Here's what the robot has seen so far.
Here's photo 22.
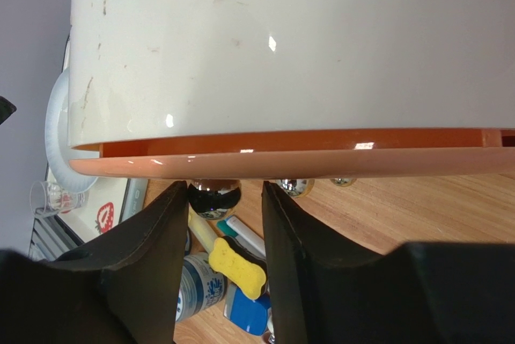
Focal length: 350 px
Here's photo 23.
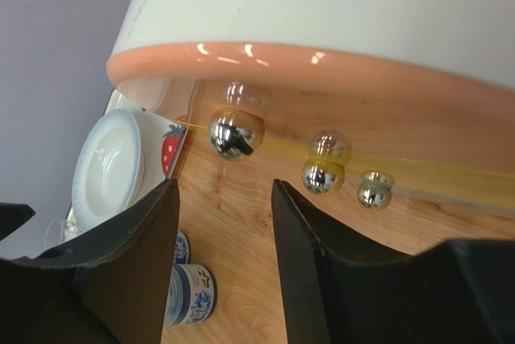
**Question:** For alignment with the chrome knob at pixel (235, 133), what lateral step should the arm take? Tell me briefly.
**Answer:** 0.5 cm right, roughly.

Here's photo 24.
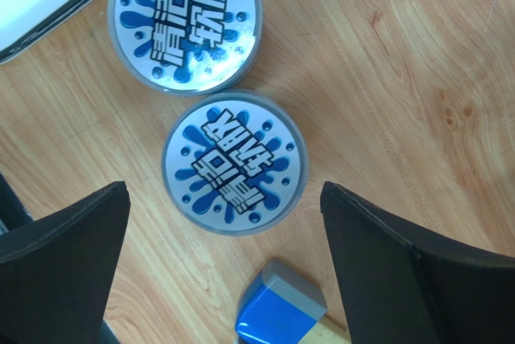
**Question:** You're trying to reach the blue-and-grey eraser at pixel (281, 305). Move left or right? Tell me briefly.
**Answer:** Right for the blue-and-grey eraser at pixel (281, 305).

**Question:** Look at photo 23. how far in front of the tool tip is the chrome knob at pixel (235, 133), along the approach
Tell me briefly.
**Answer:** 0.5 cm from the fingertips.

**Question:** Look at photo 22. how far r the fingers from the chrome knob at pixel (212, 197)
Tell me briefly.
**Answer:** Roughly 1.4 cm.

